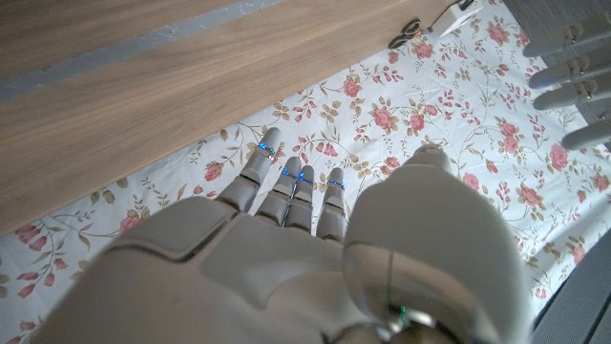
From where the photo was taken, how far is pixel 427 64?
643 millimetres

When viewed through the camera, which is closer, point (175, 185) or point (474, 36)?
point (175, 185)

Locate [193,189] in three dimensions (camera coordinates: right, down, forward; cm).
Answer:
(-22.0, 2.3, 42.9)

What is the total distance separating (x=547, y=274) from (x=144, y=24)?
3.183 feet

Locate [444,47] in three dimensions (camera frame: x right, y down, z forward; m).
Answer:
(0.457, -0.384, 0.678)

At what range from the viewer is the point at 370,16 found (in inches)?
16.37

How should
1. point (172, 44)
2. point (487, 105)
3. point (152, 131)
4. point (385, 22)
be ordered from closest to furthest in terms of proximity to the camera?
point (172, 44) → point (152, 131) → point (385, 22) → point (487, 105)

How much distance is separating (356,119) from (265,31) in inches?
12.65

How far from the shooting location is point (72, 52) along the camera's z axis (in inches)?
7.19

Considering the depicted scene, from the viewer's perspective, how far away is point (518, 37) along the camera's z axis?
77.4 cm

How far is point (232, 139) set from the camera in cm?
46.3

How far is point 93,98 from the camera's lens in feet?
0.753

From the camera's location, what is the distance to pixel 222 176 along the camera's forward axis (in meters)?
0.448

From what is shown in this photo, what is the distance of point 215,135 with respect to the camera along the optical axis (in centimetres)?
45.5

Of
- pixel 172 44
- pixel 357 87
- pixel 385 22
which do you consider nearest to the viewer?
pixel 172 44

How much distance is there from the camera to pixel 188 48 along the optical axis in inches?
9.58

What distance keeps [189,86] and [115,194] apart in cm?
26.2

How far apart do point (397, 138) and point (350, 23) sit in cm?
29.0

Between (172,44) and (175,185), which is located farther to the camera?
(175,185)

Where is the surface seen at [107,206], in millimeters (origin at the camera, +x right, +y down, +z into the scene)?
(-358, 50, 390)

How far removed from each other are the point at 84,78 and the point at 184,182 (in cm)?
24.2

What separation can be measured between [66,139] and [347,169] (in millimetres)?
473

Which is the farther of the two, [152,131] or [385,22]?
[385,22]
